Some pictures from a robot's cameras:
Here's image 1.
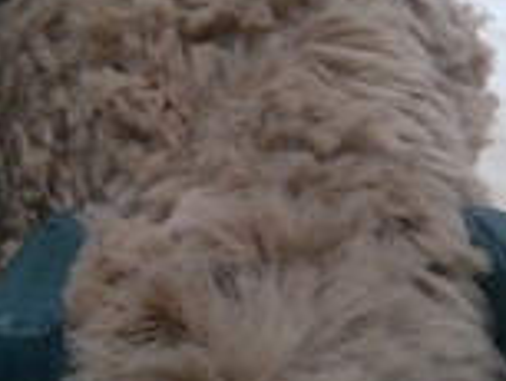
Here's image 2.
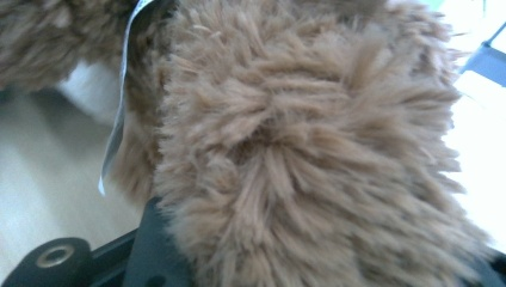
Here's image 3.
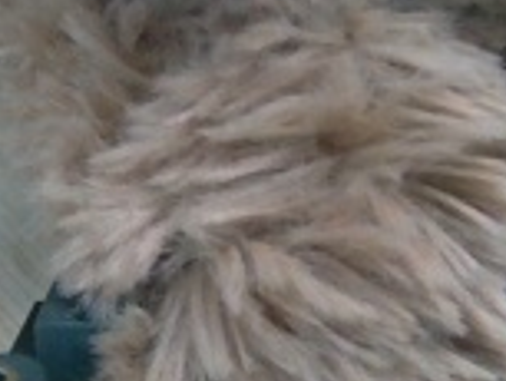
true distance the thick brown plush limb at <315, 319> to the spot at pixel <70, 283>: 2.7 cm.
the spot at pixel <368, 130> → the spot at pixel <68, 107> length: 3.4 cm.
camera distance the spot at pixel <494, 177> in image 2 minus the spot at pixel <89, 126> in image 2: 5.5 cm.
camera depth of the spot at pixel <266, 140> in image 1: 8.6 cm.
